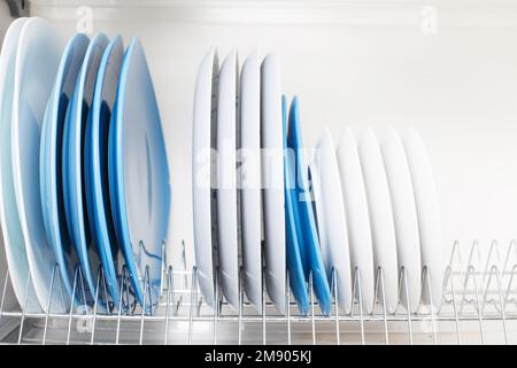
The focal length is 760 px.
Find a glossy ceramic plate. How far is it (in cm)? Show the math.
Location: (28, 151)
Edges: (32, 20), (44, 309)
Apparent size = sqrt((44 - 32)^2 + (309 - 20)^2) = 289 px
Real size ≈ 25.0 cm
Distance = focal length * real size / apparent size = 760 * 25.0 / 289 = 65.7 cm
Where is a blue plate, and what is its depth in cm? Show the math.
Location: (138, 176)
Edges: (133, 38), (147, 312)
Apparent size = sqrt((147 - 133)^2 + (312 - 38)^2) = 274 px
Real size ≈ 26.5 cm
Distance = focal length * real size / apparent size = 760 * 26.5 / 274 = 73.5 cm
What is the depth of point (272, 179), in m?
0.629
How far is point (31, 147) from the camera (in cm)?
65.3
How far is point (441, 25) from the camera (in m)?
0.851
